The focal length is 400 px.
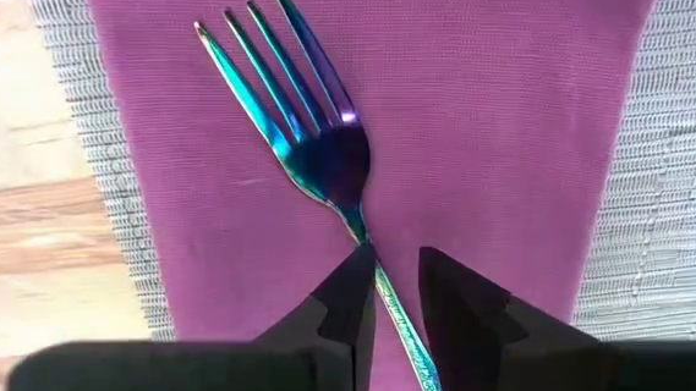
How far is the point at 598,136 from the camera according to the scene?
10.6cm

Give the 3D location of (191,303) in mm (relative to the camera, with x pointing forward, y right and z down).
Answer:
(128, -50, 35)

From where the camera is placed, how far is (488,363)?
2.40 inches

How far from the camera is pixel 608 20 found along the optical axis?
95 millimetres

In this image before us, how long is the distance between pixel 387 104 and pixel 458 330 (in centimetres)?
5.8

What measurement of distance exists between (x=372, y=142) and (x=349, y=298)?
1.88 inches

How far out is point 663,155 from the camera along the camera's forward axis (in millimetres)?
108

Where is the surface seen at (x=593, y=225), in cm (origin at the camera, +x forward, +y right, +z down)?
(11.6, 7.5, 0.9)

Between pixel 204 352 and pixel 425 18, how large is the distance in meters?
0.089

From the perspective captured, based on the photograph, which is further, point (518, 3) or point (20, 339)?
point (20, 339)

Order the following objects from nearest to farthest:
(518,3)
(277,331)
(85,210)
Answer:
(277,331) < (518,3) < (85,210)

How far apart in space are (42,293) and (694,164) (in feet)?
0.665

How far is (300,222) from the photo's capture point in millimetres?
117

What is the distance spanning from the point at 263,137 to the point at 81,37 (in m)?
0.049

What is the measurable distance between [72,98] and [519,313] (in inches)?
4.61

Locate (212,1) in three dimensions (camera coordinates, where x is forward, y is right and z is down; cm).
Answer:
(9.4, -3.2, -4.5)

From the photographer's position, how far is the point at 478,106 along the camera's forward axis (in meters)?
0.103

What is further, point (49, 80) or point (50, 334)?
point (50, 334)

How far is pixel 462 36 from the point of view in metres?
0.097

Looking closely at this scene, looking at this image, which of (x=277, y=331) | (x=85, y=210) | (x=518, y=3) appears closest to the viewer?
(x=277, y=331)

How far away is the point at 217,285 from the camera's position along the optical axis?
4.95 inches

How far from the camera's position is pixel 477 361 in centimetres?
6.5

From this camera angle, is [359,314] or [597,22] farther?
[597,22]
